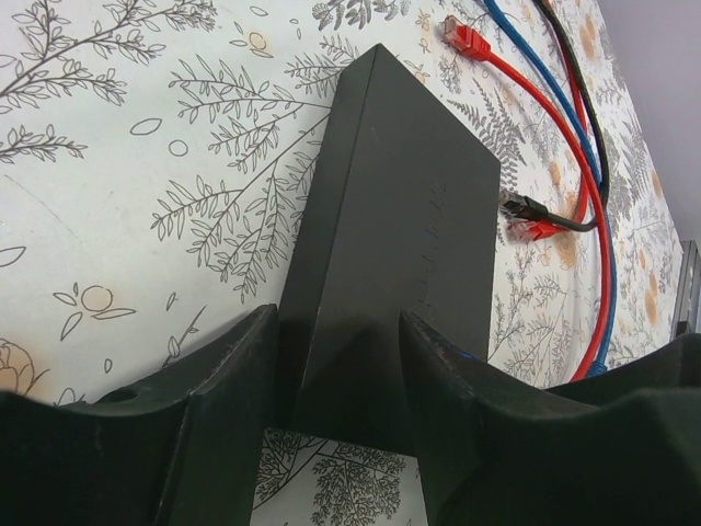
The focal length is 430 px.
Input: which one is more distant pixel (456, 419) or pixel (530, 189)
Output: Farther: pixel (530, 189)
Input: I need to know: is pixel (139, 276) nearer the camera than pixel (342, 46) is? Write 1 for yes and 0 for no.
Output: 1
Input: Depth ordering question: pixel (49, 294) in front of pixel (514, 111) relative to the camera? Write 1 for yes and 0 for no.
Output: 1
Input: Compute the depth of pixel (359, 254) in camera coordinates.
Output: Around 6.0 in.
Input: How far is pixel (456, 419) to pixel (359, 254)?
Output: Close to 3.3 in.
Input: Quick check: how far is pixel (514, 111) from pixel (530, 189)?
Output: I'd say 2.4 in.
